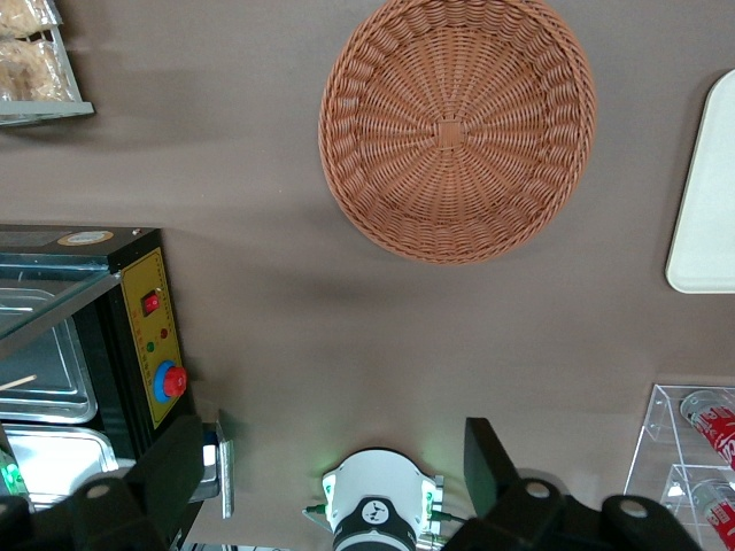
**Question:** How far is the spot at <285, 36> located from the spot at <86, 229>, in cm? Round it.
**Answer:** Approximately 36 centimetres.

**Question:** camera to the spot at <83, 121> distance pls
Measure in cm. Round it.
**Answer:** Looks like 56 centimetres.

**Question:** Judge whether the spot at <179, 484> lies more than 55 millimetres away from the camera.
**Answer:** yes

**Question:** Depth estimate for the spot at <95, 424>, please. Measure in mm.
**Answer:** Roughly 591 millimetres from the viewpoint.

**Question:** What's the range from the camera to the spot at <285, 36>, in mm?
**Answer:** Maybe 501 millimetres.

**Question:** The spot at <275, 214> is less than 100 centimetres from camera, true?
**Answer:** yes

